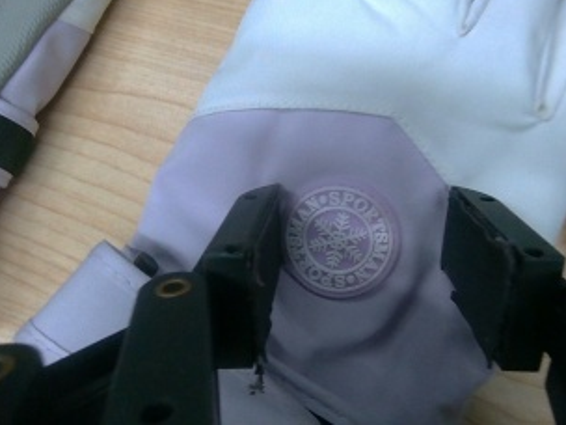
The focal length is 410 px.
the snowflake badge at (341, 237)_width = 3 cm
